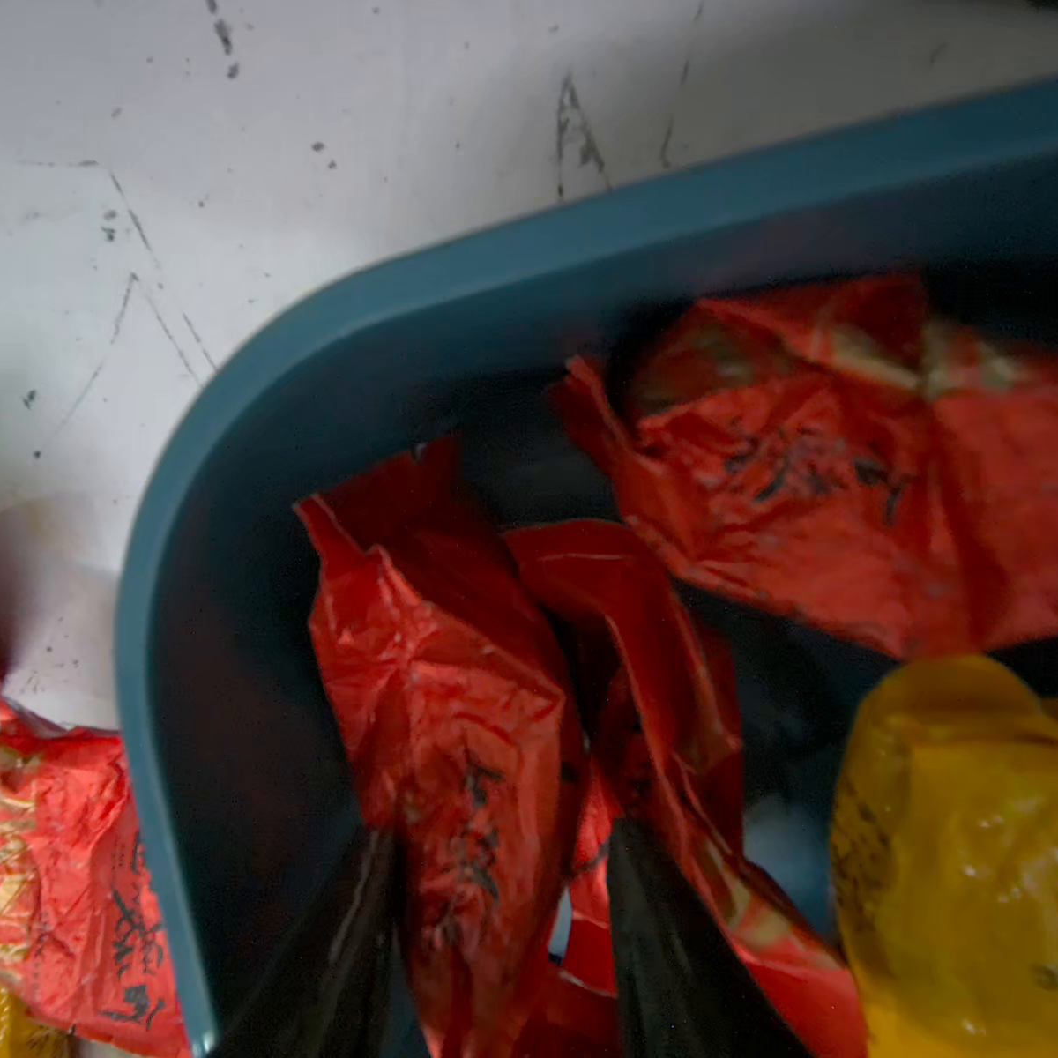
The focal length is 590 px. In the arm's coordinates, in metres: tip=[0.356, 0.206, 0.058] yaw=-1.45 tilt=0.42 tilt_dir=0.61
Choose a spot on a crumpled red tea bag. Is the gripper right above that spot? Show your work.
Crumpled red tea bag: at (465, 697)
Spot straight below the gripper: (500, 856)
Gap right in the picture ≈ -0.004 m
Gap up in the picture ≈ 0.027 m
Picture right, in the arm's axes = (cos(yaw), sin(yaw)) = (cos(-1.45), sin(-1.45)) = (0.121, -0.993)
Picture up, in the arm's axes = (-sin(yaw), cos(yaw)) = (0.993, 0.121)
Move = gap right × picture right + gap up × picture up = -0.004 × (0.121, -0.993) + 0.027 × (0.993, 0.121) = (0.026, 0.007) m
New position = tip + move = (0.356, 0.206) + (0.026, 0.007) = (0.382, 0.213) m
Length of the move = √(0.026² + 0.007²) = 0.027 m
Lined up (within 0.02 m)? 0.027 ≥ 0.02, so no
